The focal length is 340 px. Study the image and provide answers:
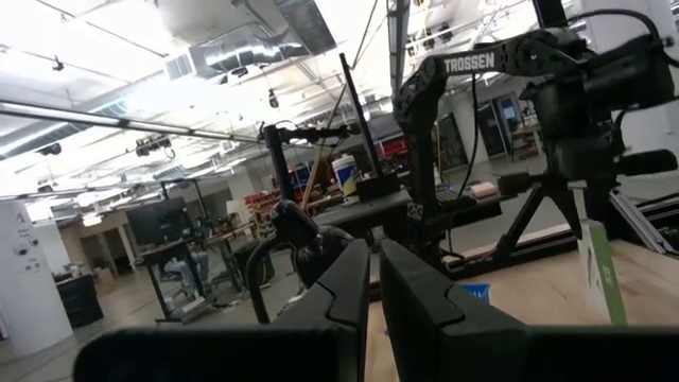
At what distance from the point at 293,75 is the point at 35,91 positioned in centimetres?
281.4

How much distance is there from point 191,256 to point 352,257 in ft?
13.82

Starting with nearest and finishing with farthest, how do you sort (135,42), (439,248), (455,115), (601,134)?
(601,134), (439,248), (135,42), (455,115)

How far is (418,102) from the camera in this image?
0.64 m

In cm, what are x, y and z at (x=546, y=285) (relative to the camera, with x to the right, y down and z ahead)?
(35.4, 15.8, 59.1)

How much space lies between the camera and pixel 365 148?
164.4cm

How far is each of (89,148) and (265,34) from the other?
293.6cm

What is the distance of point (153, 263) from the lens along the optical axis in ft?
12.30

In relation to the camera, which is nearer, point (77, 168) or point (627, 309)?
point (627, 309)

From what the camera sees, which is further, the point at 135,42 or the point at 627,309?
the point at 135,42

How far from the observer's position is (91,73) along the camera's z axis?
3.46 metres

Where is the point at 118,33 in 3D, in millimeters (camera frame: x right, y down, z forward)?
(-2084, -1499, 3159)

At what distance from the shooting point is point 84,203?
460.5 cm

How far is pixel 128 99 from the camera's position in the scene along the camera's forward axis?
3.85 meters

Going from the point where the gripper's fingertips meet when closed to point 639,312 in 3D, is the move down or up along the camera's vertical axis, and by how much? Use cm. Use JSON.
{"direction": "down", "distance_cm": 13.6}

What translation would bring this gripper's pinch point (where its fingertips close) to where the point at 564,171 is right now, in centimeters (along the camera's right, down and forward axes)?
(27.3, -4.9, 32.4)

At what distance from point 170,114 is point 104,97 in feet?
2.30

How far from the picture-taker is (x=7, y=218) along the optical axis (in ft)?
12.10

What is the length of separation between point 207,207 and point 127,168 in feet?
4.05

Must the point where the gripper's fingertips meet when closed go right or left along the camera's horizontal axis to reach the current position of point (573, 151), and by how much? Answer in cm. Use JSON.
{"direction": "right", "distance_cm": 27.6}

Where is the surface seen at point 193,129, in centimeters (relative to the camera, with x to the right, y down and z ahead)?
(-203.5, -88.5, 468.1)

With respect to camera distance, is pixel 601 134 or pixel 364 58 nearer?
pixel 601 134

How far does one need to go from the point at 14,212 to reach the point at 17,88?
1367mm

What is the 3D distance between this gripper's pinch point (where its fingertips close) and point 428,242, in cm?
65.3

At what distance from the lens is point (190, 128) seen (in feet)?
15.26

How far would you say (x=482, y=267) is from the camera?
735 mm

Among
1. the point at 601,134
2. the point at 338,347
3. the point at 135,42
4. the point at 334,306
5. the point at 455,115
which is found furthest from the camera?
the point at 455,115
